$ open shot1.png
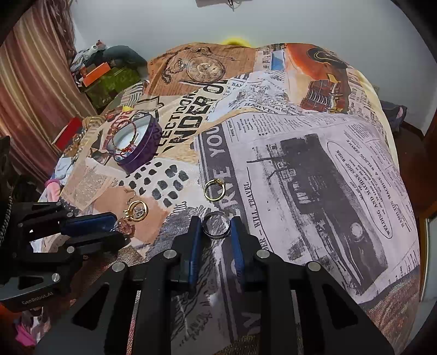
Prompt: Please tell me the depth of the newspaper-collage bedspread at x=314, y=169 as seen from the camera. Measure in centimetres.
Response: Approximately 14.9 centimetres.

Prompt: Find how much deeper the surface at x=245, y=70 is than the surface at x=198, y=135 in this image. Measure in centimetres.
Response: Approximately 28.8 centimetres.

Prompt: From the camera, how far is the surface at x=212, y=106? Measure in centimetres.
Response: Approximately 27.2 centimetres.

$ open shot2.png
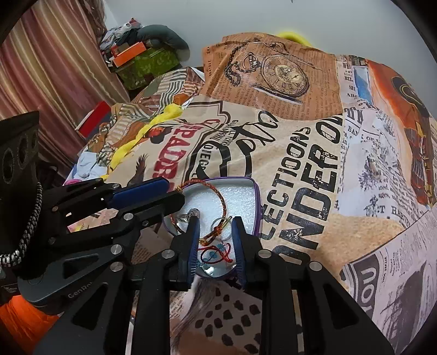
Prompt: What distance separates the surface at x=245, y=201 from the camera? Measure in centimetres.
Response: Approximately 15.6 centimetres.

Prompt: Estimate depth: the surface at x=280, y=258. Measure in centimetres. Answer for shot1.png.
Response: Approximately 7.2 centimetres.

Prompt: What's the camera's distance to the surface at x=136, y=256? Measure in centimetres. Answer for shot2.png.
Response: Approximately 17.5 centimetres.

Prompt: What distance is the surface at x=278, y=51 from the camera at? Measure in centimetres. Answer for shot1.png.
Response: Approximately 47.3 centimetres.

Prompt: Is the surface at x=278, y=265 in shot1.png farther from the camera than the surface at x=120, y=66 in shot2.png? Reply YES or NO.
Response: NO.

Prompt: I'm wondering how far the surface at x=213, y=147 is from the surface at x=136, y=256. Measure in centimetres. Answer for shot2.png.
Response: Approximately 17.1 centimetres.

